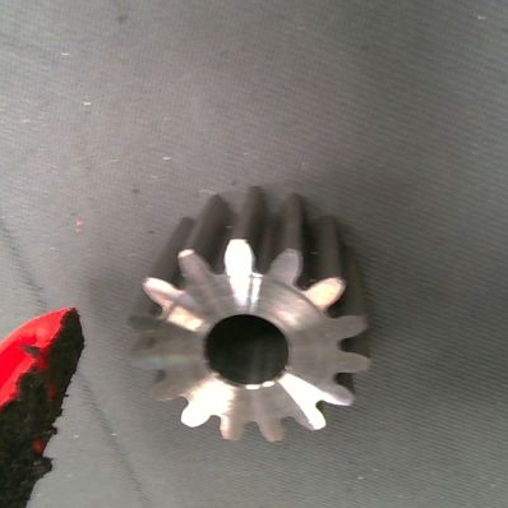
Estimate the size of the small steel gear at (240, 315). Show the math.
Actual span ≈ 3.7 cm
Edges: (133, 323), (362, 307)
Apparent span = sqrt((362 - 133)^2 + (323 - 307)^2) = 230 px
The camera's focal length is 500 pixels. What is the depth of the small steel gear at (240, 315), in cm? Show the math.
Depth = focal length * actual span / apparent span = 500 * 3.7 / 230 = 8.0 cm
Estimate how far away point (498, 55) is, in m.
0.089
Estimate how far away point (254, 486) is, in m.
0.139
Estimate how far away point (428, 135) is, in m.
0.095
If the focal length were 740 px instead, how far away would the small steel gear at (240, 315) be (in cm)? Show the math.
Depth = focal length * actual span / apparent span = 740 * 3.7 / 230 = 11.9 cm
